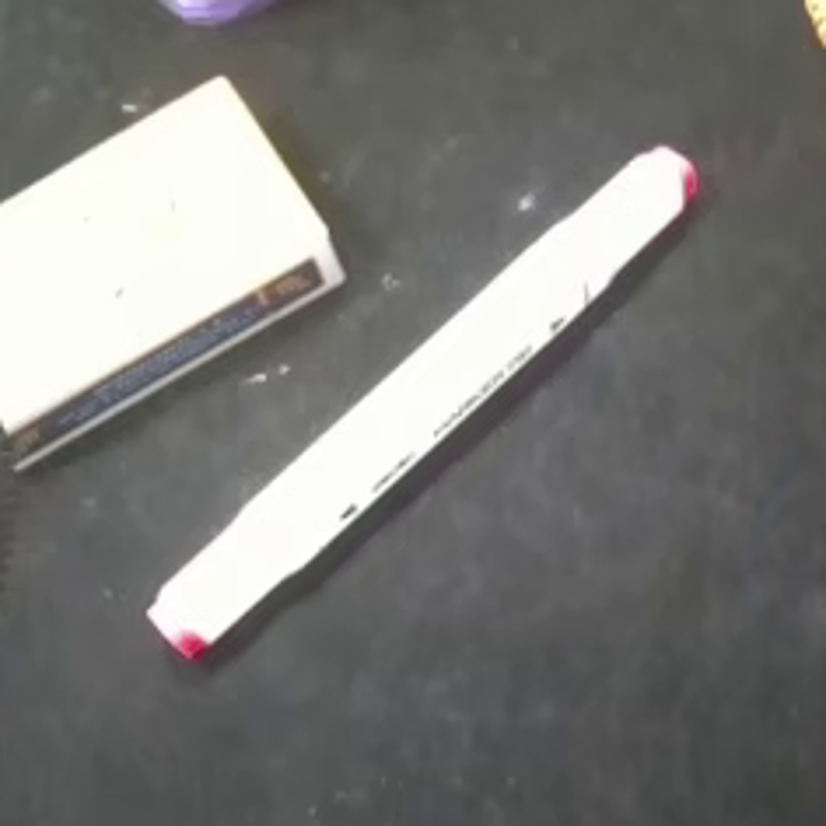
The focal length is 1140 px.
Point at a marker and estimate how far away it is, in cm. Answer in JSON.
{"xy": [421, 400], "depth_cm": 23.7}
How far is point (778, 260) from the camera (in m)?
0.242
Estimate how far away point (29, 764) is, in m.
0.239
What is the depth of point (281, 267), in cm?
25.5
